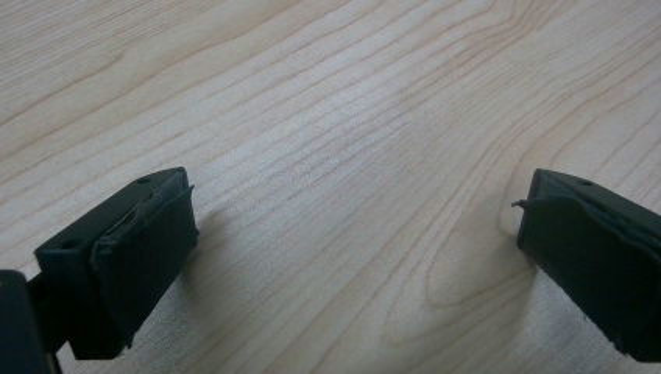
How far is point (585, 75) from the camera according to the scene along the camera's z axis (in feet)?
0.407

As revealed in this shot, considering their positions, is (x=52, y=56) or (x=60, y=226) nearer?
(x=60, y=226)

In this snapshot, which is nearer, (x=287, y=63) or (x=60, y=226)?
(x=60, y=226)

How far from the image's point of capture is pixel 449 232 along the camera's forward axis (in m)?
0.104

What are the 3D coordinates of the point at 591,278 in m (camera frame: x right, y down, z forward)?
(0.053, 0.019, 0.068)

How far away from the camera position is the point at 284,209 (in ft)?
0.346

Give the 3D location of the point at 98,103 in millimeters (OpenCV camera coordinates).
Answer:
(-81, -29, 117)

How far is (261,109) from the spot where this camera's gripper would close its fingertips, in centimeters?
4.8

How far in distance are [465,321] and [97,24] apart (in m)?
0.167

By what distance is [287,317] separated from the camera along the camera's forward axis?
3.72 inches

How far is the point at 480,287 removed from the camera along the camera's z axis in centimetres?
9.8

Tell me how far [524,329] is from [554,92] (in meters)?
0.084

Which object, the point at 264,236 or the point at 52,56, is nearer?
the point at 264,236

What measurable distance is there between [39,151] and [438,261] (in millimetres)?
133

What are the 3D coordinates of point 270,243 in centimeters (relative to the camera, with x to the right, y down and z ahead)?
(-1.8, 1.7, 10.2)

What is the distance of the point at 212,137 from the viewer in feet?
0.373

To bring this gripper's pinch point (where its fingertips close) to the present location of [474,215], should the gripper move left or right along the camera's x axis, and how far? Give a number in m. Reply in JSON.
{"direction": "right", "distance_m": 0.035}

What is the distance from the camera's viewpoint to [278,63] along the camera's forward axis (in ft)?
0.410

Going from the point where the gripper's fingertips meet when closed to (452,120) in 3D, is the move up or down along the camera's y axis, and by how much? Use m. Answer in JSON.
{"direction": "up", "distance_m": 0.030}

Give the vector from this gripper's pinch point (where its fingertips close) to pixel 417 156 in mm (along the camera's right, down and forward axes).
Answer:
(19, -17, 0)

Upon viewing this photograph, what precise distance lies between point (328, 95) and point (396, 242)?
0.056m

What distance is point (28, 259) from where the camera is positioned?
98 mm

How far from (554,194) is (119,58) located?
14.6 centimetres

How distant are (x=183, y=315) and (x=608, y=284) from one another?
0.101m

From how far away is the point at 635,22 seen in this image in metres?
0.133
